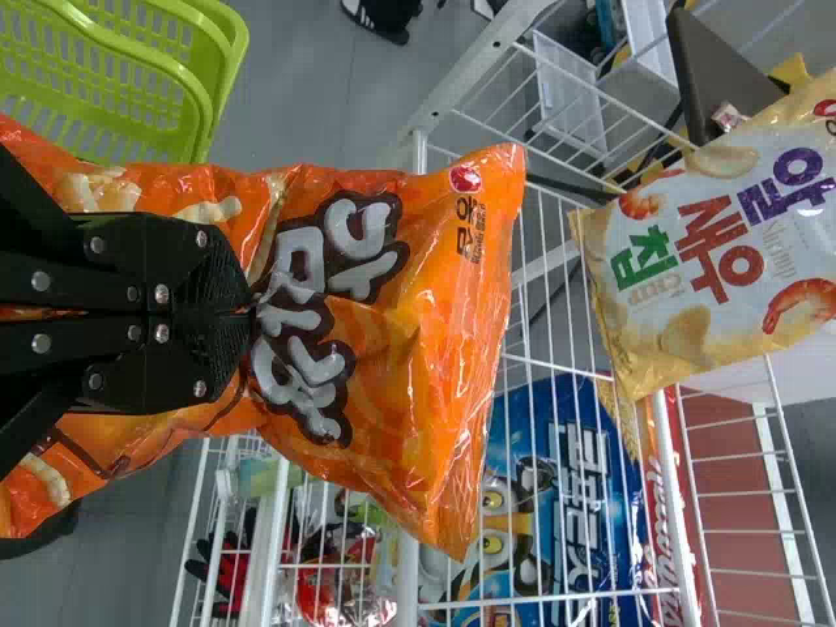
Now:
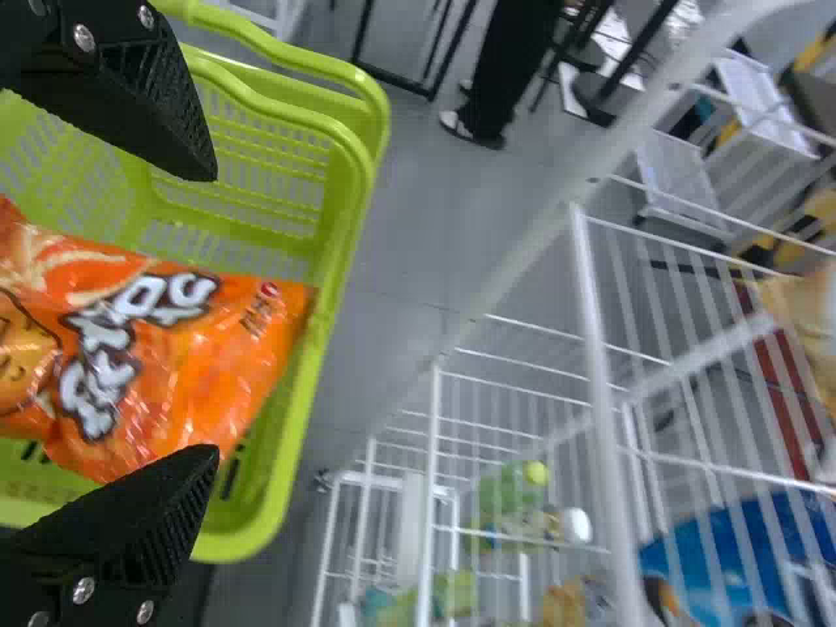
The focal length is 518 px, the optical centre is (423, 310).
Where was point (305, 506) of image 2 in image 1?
hidden
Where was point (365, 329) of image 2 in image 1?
hidden
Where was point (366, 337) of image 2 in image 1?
hidden
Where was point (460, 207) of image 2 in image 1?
[357, 102]
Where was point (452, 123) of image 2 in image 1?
[354, 8]
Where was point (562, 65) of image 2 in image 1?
out of view
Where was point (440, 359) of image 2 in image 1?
hidden
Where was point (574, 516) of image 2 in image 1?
hidden
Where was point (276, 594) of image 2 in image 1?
[159, 469]
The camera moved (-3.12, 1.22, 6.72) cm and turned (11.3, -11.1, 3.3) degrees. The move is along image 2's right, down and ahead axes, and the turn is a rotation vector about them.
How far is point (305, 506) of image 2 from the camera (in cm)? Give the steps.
Match in image 1: hidden, so can't triangulate
Estimated depth ≈ 110.2 cm
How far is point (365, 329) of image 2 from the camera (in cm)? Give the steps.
Match in image 1: hidden, so can't triangulate
Estimated depth ≈ 137.4 cm
